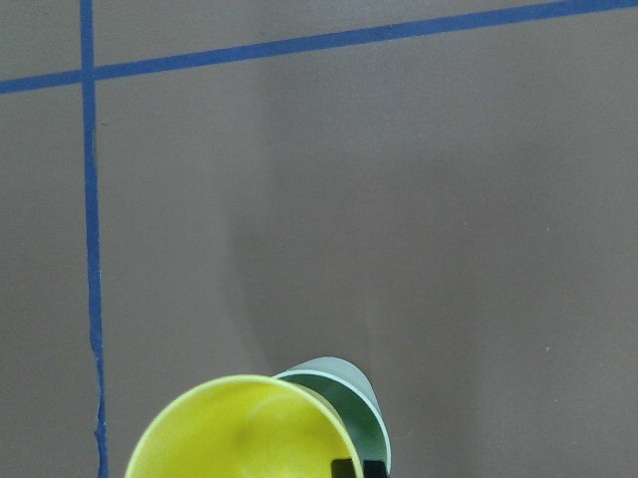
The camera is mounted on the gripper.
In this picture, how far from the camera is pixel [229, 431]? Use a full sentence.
The depth of pixel [229, 431] is 20.9 cm.
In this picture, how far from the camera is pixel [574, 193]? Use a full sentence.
The depth of pixel [574, 193] is 29.2 cm.
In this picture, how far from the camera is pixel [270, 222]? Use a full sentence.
The depth of pixel [270, 222] is 31.7 cm.
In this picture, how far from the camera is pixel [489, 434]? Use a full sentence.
The depth of pixel [489, 434] is 29.3 cm.
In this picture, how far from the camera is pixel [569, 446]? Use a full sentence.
The depth of pixel [569, 446] is 28.6 cm.
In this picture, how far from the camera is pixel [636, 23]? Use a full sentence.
The depth of pixel [636, 23] is 29.1 cm.
